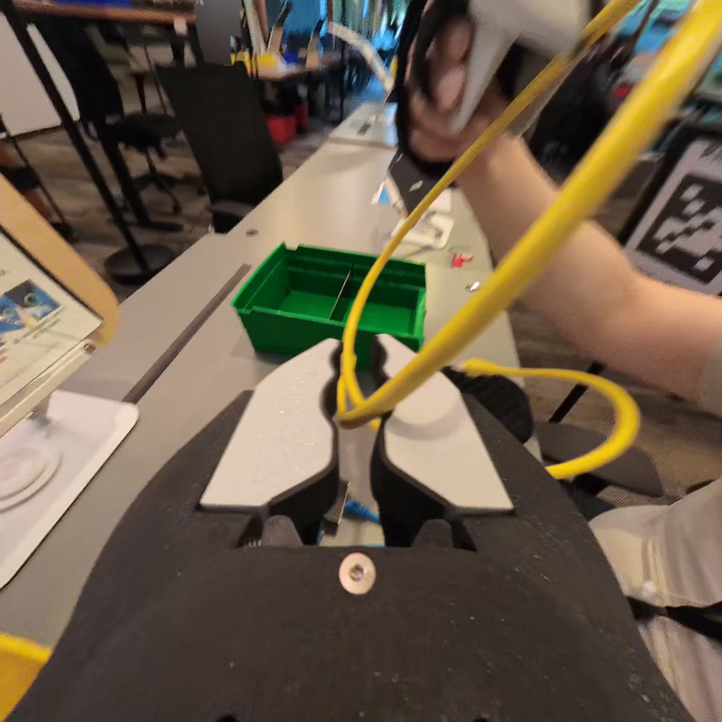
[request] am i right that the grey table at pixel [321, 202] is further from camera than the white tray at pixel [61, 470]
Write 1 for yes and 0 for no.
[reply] 1
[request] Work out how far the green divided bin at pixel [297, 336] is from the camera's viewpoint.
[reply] Estimated at 47.0 centimetres.
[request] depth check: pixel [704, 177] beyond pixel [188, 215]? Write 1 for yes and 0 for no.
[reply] 0
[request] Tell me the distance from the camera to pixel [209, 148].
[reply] I'd estimate 117.6 centimetres.
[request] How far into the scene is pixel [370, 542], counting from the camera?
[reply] Looks like 33.4 centimetres.
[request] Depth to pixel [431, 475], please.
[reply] Approximately 7.0 centimetres.
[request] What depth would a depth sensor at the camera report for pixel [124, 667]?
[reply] 4.0 centimetres.
